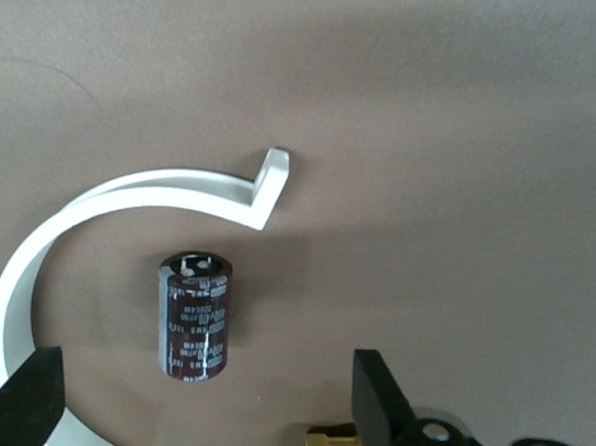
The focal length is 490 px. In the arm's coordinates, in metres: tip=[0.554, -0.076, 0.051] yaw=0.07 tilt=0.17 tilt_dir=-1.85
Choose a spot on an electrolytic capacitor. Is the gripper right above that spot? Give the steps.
Electrolytic capacitor: pixel (194, 317)
Where the gripper would land: (217, 326)
Offset right in the picture ≈ -0.009 m
Offset up in the picture ≈ 0.006 m
Picture right, in the arm's axes = (cos(yaw), sin(yaw)) = (cos(0.07), sin(0.07)) = (0.998, 0.070)
Picture up, in the arm's axes = (-sin(yaw), cos(yaw)) = (-0.070, 0.998)
Move = offset right * picture right + offset up * picture up = -0.009 * (0.998, 0.070) + 0.006 * (-0.070, 0.998) = (-0.009, 0.005) m
Target = tip + move = (0.554, -0.076) + (-0.009, 0.005) = (0.545, -0.071) m
Length of the move = sqrt((-0.009)^2 + 0.005^2) = 0.010 m
Lined up (within 0.02 m)? 0.010 < 0.02, so yes
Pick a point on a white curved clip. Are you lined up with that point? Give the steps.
White curved clip: pixel (147, 191)
Where the gripper would land: (217, 326)
Offset right in the picture ≈ -0.025 m
Offset up in the picture ≈ 0.056 m
Picture right, in the arm's axes = (cos(yaw), sin(yaw)) = (cos(0.07), sin(0.07)) = (0.998, 0.070)
Picture up, in the arm's axes = (-sin(yaw), cos(yaw)) = (-0.070, 0.998)
Move = offset right * picture right + offset up * picture up = -0.025 * (0.998, 0.070) + 0.056 * (-0.070, 0.998) = (-0.029, 0.054) m
Target = tip + move = (0.554, -0.076) + (-0.029, 0.054) = (0.525, -0.022) m
Length of the move = sqrt((-0.029)^2 + 0.054^2) = 0.061 m
Lined up (within 0.02 m)? 0.061 >= 0.02, so no
